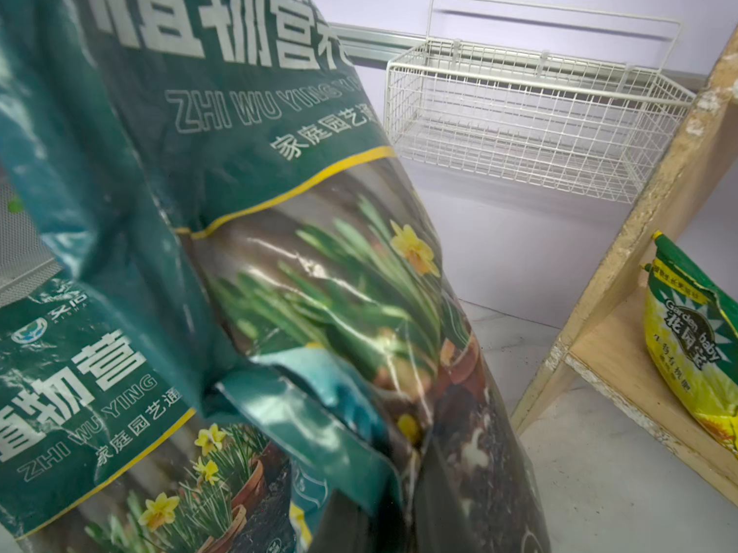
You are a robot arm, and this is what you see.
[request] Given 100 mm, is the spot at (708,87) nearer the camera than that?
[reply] no
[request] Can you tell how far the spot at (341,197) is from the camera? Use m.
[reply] 0.099 m
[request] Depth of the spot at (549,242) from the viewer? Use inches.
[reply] 19.7 in
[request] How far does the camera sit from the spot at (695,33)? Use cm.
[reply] 32.0 cm
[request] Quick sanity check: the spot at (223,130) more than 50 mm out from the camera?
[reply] yes
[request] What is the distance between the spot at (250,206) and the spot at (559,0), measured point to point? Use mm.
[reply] 449 mm
